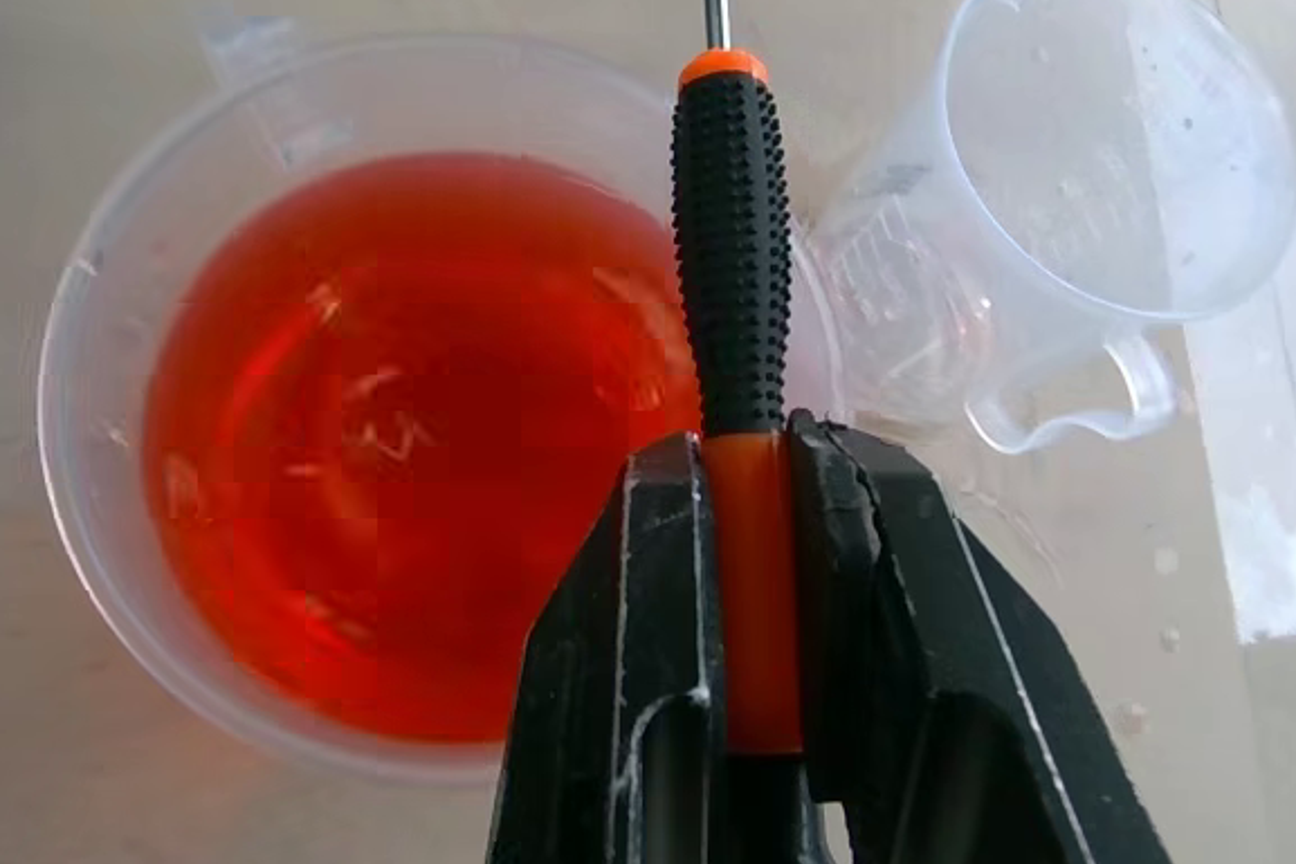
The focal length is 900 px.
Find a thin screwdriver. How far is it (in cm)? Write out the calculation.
Location: (733, 203)
Edge pixels: (686, 316), (787, 310)
Span in the image = sqrt((787 - 686)**2 + (316 - 310)**2) = 101 px
True span ~ 1.1 cm
Distance = focal length * true span / span in the image = 900 * 1.1 / 101 = 9.8 cm
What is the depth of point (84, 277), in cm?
10.8
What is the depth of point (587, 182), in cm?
13.5
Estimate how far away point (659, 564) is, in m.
0.067
